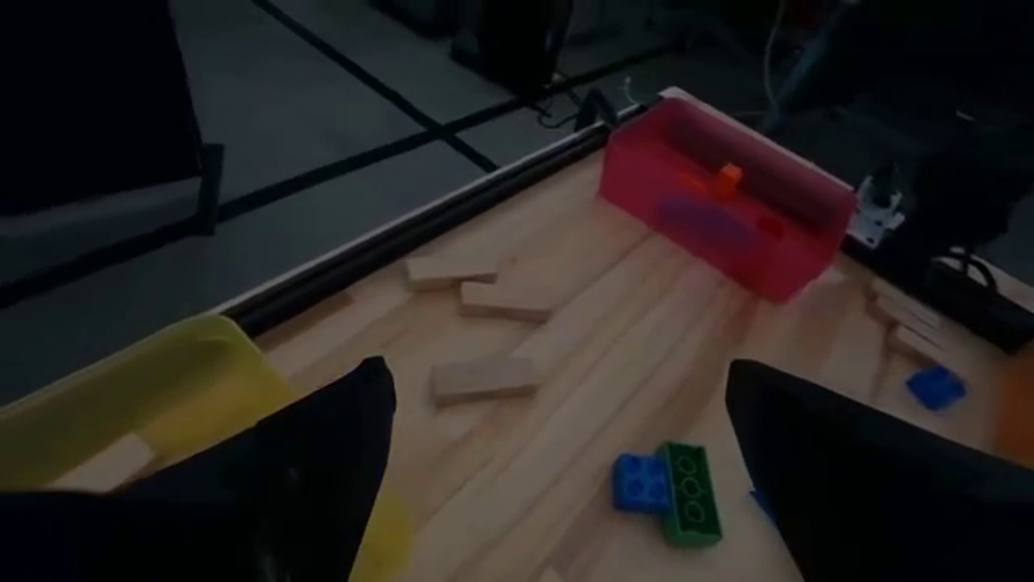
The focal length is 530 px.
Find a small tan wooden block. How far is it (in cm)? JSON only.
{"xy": [432, 272], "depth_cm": 44.0}
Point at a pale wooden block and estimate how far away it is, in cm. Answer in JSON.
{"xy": [123, 459], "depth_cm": 28.6}
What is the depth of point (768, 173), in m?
0.64
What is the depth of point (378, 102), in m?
2.21
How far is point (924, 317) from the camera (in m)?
0.56
